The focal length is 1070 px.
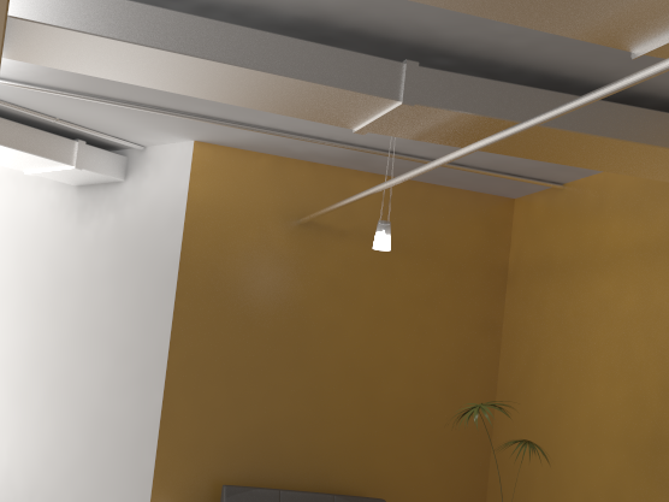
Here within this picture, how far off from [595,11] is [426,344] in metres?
6.89

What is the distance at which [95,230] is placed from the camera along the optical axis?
42.2 feet

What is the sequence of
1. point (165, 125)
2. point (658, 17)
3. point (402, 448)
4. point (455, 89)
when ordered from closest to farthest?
point (658, 17), point (455, 89), point (165, 125), point (402, 448)

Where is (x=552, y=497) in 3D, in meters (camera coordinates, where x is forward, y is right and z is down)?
(11.38, 2.33, 2.63)

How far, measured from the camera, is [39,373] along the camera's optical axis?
13.1 metres

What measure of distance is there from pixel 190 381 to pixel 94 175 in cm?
276

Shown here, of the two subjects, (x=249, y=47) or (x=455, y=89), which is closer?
(x=249, y=47)

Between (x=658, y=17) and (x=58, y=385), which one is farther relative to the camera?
(x=58, y=385)

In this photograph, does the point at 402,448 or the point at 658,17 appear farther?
the point at 402,448

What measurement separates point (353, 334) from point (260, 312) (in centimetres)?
114

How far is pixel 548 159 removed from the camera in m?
9.43

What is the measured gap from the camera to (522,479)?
12014mm

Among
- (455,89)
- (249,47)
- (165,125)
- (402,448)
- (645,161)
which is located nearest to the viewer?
(249,47)

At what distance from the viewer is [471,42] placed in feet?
26.5

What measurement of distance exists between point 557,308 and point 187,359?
4134 millimetres

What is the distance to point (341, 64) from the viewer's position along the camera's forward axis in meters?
7.89

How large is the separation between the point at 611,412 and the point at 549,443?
1171 mm

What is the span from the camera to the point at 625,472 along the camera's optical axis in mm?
10278

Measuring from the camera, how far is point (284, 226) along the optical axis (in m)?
12.2

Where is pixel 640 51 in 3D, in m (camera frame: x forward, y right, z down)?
(6.76, 1.88, -1.22)

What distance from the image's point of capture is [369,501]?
11839 millimetres

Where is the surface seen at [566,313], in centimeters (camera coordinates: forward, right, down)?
(1174, 252, 69)

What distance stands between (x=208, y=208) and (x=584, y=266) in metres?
4.14
